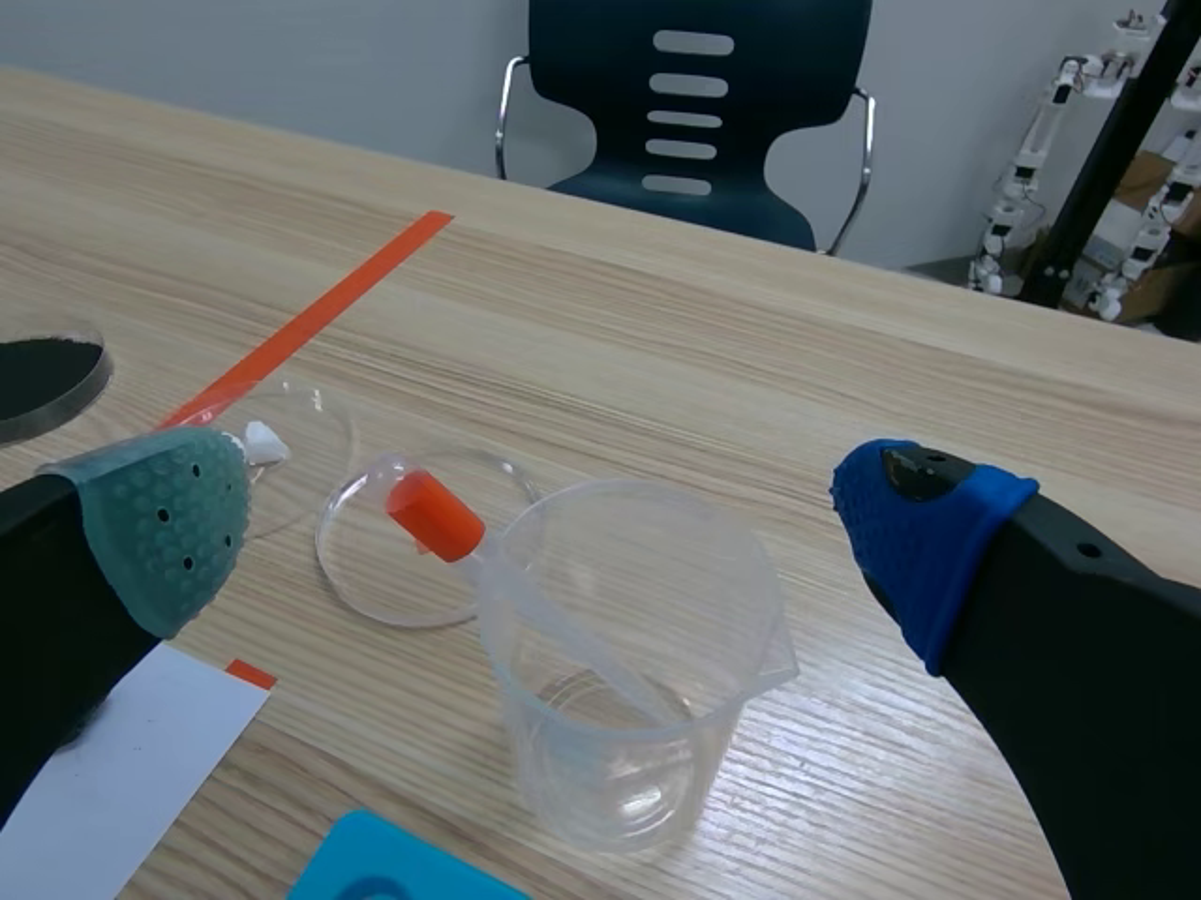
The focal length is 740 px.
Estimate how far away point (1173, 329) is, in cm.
173.4
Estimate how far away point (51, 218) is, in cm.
46.8
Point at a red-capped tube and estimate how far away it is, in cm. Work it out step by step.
Position in the image: (434, 516)
Edges: (396, 484), (472, 551)
Apparent size = sqrt((472 - 396)**2 + (551 - 484)**2) = 101 px
Physical size ~ 2.3 cm
Depth = focal length * physical size / apparent size = 740 * 2.3 / 101 = 16.9 cm
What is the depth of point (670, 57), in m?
1.016
